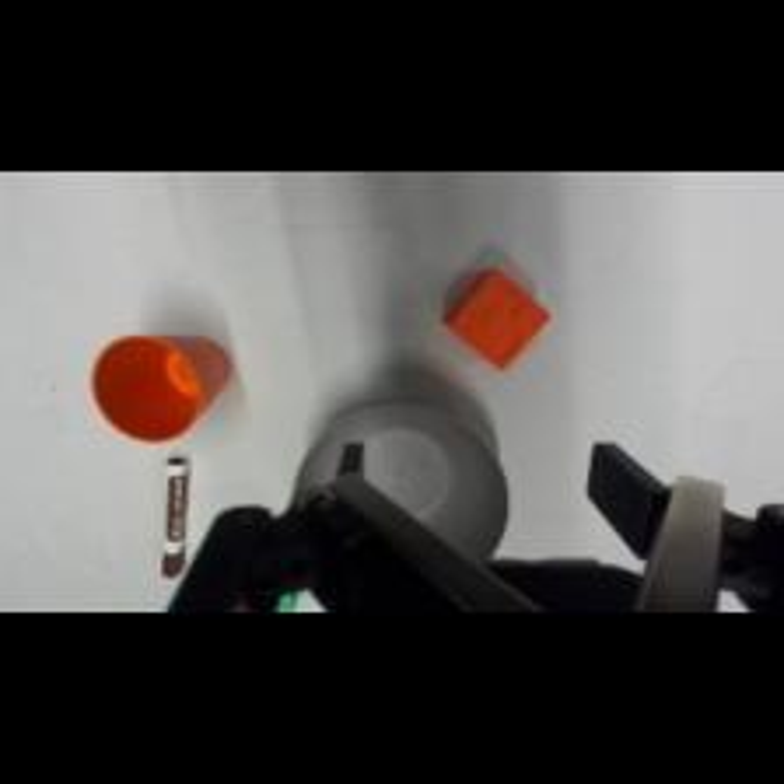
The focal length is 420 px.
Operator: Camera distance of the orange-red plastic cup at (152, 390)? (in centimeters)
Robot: 35.5 cm
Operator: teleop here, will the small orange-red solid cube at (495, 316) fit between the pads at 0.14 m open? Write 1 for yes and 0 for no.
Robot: 1
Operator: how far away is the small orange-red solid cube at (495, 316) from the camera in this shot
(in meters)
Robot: 0.315 m
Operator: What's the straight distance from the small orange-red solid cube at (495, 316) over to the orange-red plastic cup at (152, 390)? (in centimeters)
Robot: 28.6 cm
